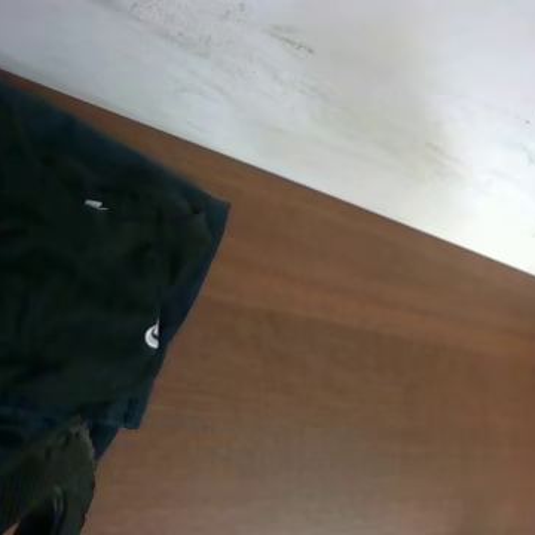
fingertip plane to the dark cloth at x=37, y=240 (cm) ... 22.0
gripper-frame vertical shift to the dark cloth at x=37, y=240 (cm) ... down by 5.0
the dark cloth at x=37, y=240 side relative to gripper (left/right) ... left
